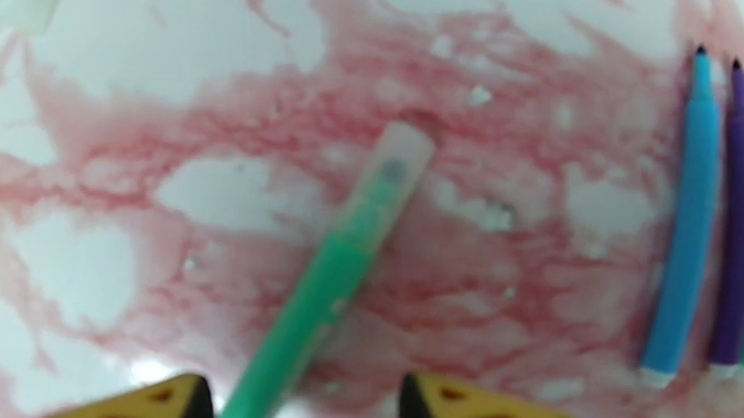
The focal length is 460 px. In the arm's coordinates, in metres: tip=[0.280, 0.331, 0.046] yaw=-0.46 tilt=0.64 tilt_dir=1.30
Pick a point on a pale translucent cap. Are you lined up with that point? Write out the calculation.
Pale translucent cap: pixel (395, 170)
Going straight down, the gripper lands at: (337, 358)
Error right in the picture ≈ 0.018 m
Error up in the picture ≈ 0.056 m
Picture right, in the arm's axes = (cos(yaw), sin(yaw)) = (cos(-0.46), sin(-0.46)) = (0.896, -0.444)
Picture up, in the arm's axes = (-sin(yaw), cos(yaw)) = (0.444, 0.896)
Move = error right × picture right + error up × picture up = 0.018 × (0.896, -0.444) + 0.056 × (0.444, 0.896) = (0.041, 0.042) m
Goal = tip + move = (0.280, 0.331) + (0.041, 0.042) = (0.321, 0.373) m
Distance to move = √(0.041² + 0.042²) = 0.059 m
Lined up (within 0.02 m)? 0.059 ≥ 0.02, so no
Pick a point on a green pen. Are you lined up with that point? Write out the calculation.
Green pen: pixel (317, 319)
Going straight down, the gripper lands at: (337, 358)
Error right in the picture ≈ -0.004 m
Error up in the picture ≈ 0.013 m
Picture right, in the arm's axes = (cos(yaw), sin(yaw)) = (cos(-0.46), sin(-0.46)) = (0.896, -0.444)
Picture up, in the arm's axes = (-sin(yaw), cos(yaw)) = (0.444, 0.896)
Move = error right × picture right + error up × picture up = -0.004 × (0.896, -0.444) + 0.013 × (0.444, 0.896) = (0.002, 0.013) m
Goal = tip + move = (0.280, 0.331) + (0.002, 0.013) = (0.282, 0.344) m
Distance to move = √(0.002² + 0.013²) = 0.013 m
Lined up (within 0.02 m)? 0.013 < 0.02, so yes
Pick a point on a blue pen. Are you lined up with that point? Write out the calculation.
Blue pen: pixel (685, 220)
Going straight down, the gripper lands at: (337, 358)
Error right in the picture ≈ 0.120 m
Error up in the picture ≈ 0.035 m
Picture right, in the arm's axes = (cos(yaw), sin(yaw)) = (cos(-0.46), sin(-0.46)) = (0.896, -0.444)
Picture up, in the arm's axes = (-sin(yaw), cos(yaw)) = (0.444, 0.896)
Move = error right × picture right + error up × picture up = 0.120 × (0.896, -0.444) + 0.035 × (0.444, 0.896) = (0.123, -0.022) m
Goal = tip + move = (0.280, 0.331) + (0.123, -0.022) = (0.403, 0.309) m
Distance to move = √(0.123² + (-0.022)²) = 0.125 m
Lined up (within 0.02 m)? 0.125 ≥ 0.02, so no
